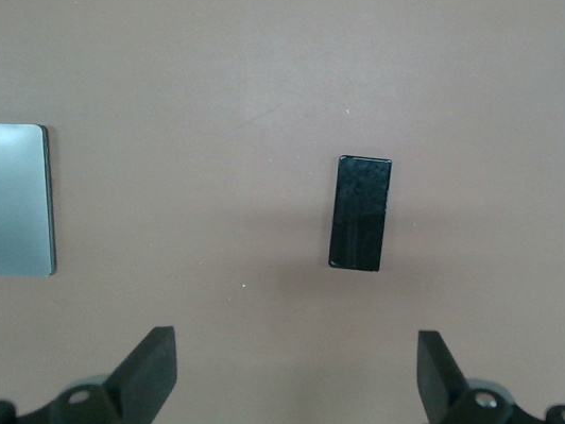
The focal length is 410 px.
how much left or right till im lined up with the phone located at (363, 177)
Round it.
6 centimeters right
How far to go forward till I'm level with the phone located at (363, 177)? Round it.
~40 centimeters
